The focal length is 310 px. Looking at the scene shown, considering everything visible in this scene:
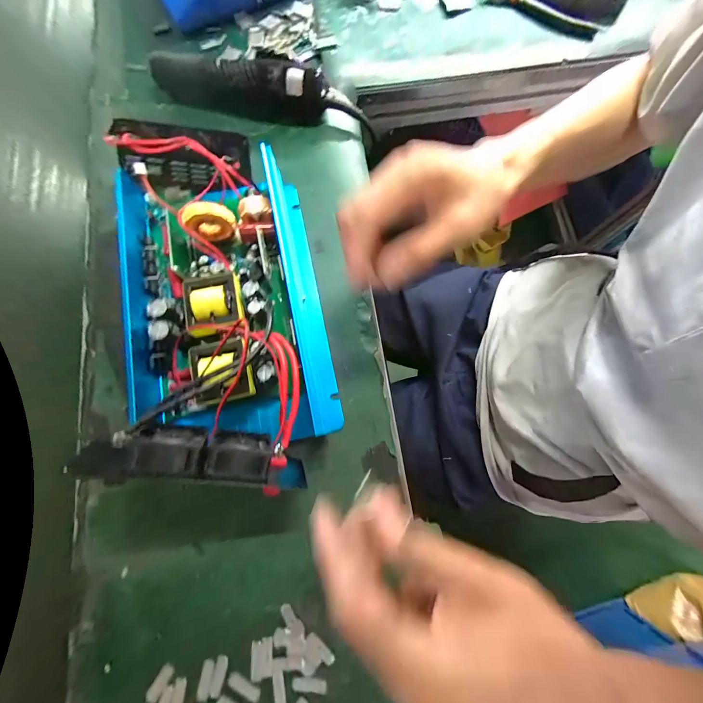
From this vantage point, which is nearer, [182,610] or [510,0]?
[182,610]

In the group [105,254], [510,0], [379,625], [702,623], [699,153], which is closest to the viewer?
[379,625]

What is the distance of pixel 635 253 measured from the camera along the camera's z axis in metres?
0.27

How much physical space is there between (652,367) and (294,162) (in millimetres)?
382

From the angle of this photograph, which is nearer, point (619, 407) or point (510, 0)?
point (619, 407)

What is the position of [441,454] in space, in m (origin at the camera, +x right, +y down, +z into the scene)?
(0.126, 0.143, 0.427)

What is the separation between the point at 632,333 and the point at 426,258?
0.19 meters

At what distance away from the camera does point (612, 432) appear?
0.26 metres

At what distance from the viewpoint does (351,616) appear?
13.4cm

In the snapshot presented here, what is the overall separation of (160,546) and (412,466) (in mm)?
302

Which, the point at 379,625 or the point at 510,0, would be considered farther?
the point at 510,0

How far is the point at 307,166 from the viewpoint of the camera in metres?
0.35

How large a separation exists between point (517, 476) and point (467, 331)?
0.20 metres

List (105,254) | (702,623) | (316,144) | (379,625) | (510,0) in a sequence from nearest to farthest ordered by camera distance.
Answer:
(379,625)
(105,254)
(316,144)
(510,0)
(702,623)

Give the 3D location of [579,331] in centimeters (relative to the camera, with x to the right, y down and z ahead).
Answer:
(23.7, -2.0, 31.8)

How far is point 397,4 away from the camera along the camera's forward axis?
1.276ft

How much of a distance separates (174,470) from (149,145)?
0.891 feet

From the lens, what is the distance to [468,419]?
1.425 ft

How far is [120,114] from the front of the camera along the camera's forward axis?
35.5 centimetres

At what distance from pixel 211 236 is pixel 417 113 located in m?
0.33

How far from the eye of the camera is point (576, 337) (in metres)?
0.32

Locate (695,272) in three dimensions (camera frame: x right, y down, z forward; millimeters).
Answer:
(229, -53, 204)

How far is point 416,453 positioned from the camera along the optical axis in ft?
1.42
